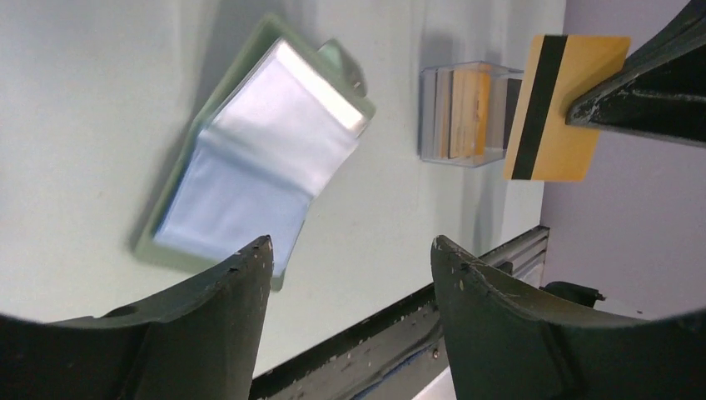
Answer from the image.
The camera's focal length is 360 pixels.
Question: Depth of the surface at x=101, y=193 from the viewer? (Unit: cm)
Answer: Maybe 17.9 cm.

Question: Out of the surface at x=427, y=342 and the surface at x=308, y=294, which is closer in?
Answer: The surface at x=308, y=294 is closer to the camera.

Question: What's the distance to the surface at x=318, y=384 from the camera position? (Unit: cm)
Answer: 31.3 cm or so.

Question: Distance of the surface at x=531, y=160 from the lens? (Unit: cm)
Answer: 22.0 cm, roughly.

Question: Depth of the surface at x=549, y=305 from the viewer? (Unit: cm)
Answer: The depth is 7.9 cm.

